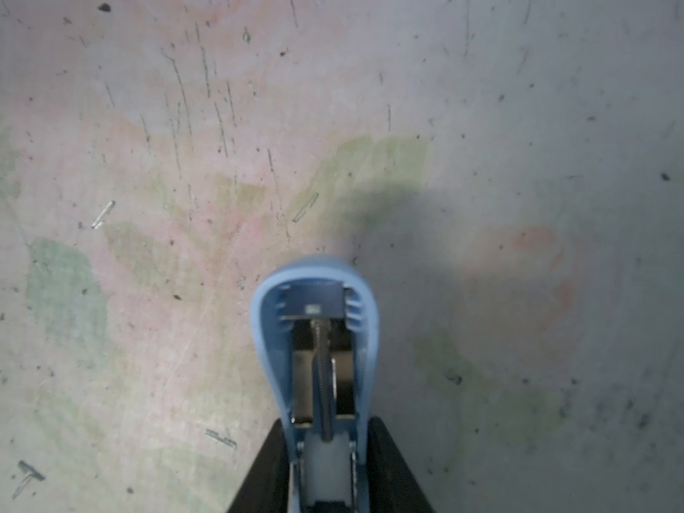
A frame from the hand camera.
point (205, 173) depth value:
104 mm
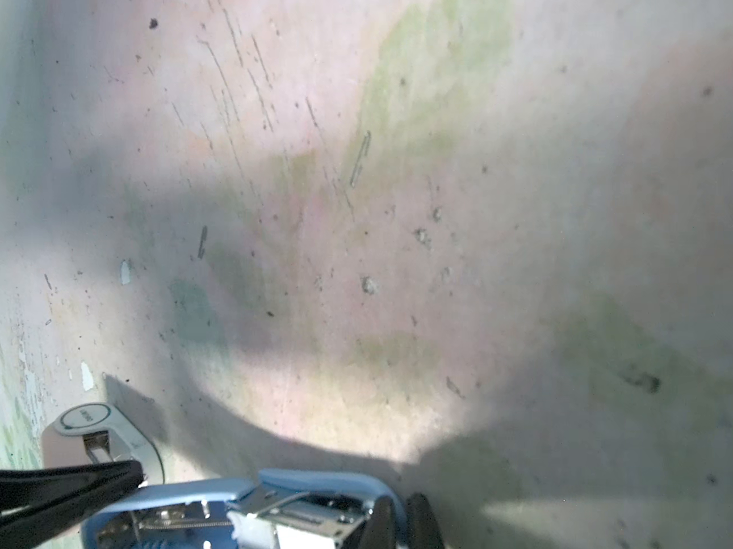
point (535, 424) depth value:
74 mm
